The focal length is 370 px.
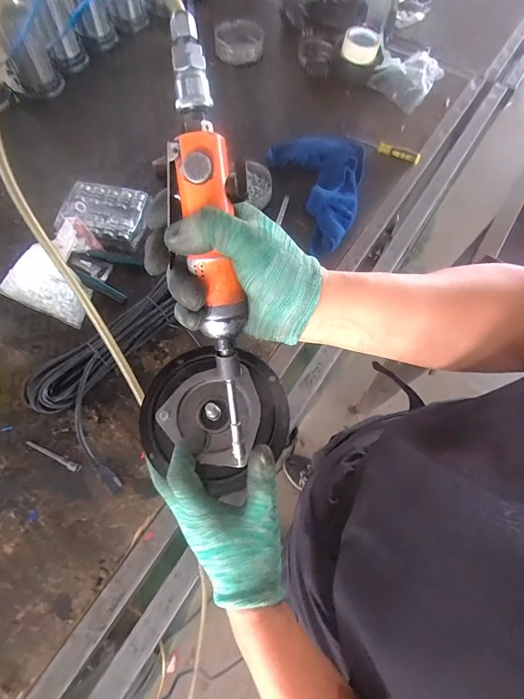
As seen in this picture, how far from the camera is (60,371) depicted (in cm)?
59.4

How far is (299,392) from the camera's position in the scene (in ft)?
2.117

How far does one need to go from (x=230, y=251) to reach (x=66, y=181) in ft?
2.733

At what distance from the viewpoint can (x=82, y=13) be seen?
984 mm

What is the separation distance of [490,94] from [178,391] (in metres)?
1.272

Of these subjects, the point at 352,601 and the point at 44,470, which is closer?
the point at 352,601

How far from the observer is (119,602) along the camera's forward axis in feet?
1.660

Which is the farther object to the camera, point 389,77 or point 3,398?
point 389,77

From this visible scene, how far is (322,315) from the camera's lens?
294mm

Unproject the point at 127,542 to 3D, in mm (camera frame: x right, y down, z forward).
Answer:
(-196, 282, 538)

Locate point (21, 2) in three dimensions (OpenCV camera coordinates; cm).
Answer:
(-55.4, -79.8, 84.7)

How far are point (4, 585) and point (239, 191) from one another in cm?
61.2

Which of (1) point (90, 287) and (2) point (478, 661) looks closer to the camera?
(2) point (478, 661)

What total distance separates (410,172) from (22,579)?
1.093 meters

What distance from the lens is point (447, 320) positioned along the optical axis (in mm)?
314

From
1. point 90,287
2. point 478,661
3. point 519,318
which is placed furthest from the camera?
point 90,287

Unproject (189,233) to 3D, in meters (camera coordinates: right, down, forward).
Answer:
(-0.047, -0.074, 0.237)

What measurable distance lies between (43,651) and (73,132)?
1.032 meters

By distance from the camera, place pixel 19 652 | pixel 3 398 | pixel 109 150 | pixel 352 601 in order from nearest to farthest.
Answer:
pixel 352 601 → pixel 19 652 → pixel 3 398 → pixel 109 150

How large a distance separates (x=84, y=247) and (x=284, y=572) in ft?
2.240

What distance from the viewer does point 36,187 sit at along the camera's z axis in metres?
0.868

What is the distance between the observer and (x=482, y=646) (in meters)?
0.173

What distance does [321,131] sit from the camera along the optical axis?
101.7 centimetres
